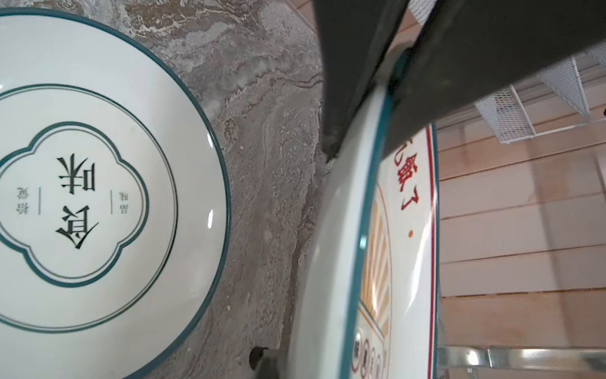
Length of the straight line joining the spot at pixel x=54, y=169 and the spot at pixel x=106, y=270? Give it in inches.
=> 2.4in.
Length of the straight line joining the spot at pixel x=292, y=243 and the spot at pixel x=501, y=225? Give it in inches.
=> 16.1in.
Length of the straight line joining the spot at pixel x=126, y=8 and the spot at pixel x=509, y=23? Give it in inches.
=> 11.9in.
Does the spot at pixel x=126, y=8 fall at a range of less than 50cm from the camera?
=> Yes.
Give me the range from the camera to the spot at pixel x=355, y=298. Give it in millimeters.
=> 65mm.
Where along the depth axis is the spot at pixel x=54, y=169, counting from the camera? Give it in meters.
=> 0.220m.
